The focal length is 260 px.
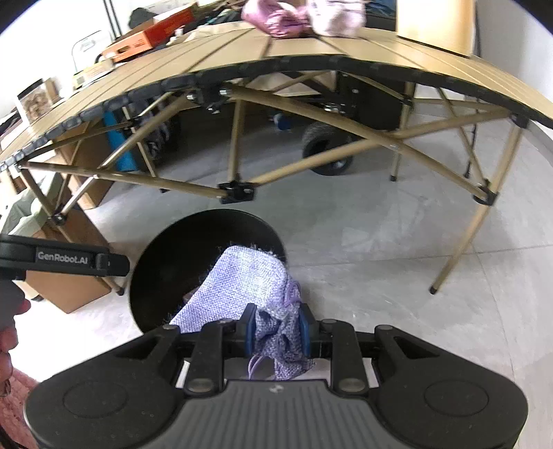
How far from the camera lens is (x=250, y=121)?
3.781 feet

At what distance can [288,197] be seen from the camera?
0.785 metres

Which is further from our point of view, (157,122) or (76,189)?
(76,189)

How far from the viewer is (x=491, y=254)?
58.1 cm

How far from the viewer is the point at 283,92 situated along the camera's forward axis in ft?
2.204

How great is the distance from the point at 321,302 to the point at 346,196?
0.363 m

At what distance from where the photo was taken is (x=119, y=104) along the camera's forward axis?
6.14 inches

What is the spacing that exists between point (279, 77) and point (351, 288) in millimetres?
616

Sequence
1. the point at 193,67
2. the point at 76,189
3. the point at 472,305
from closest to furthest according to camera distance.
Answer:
the point at 193,67
the point at 472,305
the point at 76,189

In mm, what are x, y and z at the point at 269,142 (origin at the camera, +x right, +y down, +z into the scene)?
(-37, -436, 1000)

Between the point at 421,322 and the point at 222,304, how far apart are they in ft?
1.722

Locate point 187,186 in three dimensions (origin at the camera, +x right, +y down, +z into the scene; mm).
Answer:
(-123, -84, 327)

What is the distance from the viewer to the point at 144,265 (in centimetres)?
34.2

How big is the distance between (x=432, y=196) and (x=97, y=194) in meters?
1.305

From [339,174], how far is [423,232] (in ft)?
1.117

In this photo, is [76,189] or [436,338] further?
[76,189]

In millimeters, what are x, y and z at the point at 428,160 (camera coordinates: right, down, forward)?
(191, -112, 272)

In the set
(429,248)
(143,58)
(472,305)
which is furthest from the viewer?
(429,248)

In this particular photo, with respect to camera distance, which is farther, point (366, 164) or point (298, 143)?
point (298, 143)

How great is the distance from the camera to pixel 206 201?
31.94 inches

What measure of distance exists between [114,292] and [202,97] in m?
0.634

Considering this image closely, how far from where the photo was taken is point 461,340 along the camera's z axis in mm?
461

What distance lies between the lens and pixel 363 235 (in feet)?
2.201
